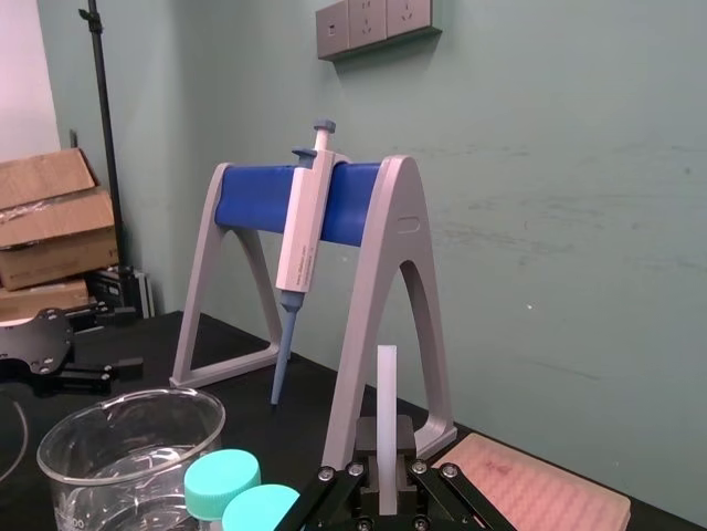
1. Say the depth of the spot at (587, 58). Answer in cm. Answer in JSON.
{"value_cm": 56.6}
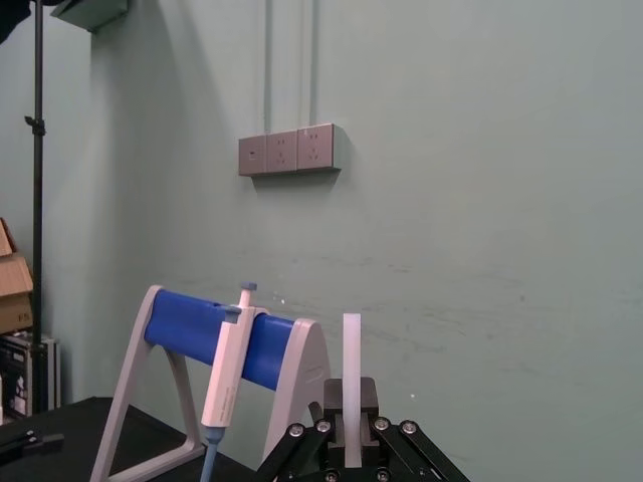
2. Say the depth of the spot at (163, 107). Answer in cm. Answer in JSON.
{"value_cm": 114.4}
